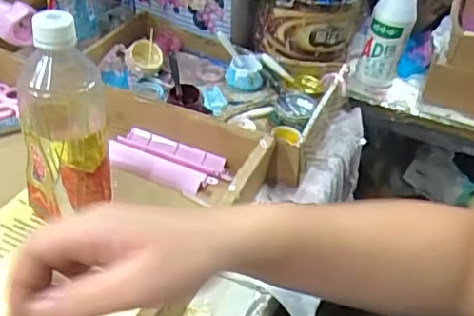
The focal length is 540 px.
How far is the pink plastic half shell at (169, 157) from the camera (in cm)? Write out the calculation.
Edge pixels: (110, 140), (229, 182)
Physical span ≈ 13.0 cm
Apparent span = √((229 − 110)² + (182 − 140)²) = 126 px
Distance from the camera = focal length × physical span ÷ apparent span = 540 × 13.0 ÷ 126 = 55.7 cm
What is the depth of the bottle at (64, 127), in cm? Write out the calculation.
Edge pixels: (51, 9), (73, 210)
Physical span ≈ 16.4 cm
Apparent span = √((73 − 51)² + (210 − 9)²) = 202 px
Distance from the camera = focal length × physical span ÷ apparent span = 540 × 16.4 ÷ 202 = 43.8 cm
